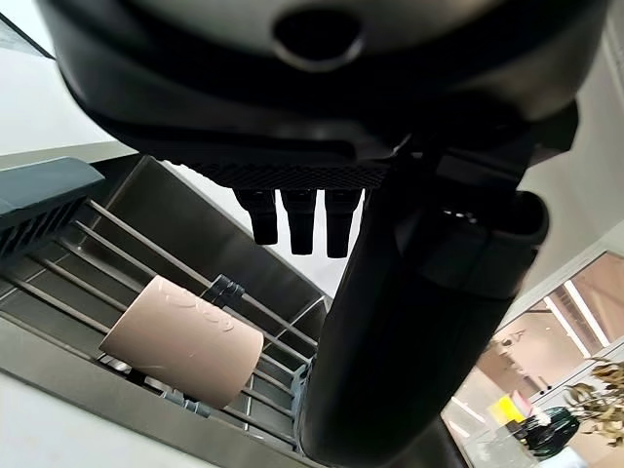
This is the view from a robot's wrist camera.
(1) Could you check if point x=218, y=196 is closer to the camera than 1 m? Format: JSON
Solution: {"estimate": true}
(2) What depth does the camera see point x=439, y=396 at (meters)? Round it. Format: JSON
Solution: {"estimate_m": 0.08}
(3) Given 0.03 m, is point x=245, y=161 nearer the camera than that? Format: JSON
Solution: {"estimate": false}
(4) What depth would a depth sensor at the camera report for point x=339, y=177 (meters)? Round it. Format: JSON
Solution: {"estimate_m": 0.07}
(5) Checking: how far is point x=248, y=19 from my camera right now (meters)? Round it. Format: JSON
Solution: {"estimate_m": 0.04}
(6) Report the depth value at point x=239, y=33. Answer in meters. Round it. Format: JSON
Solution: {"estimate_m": 0.04}
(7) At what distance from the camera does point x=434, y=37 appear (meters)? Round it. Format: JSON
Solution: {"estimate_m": 0.04}
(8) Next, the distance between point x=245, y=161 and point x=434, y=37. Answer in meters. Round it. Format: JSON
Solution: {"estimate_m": 0.04}
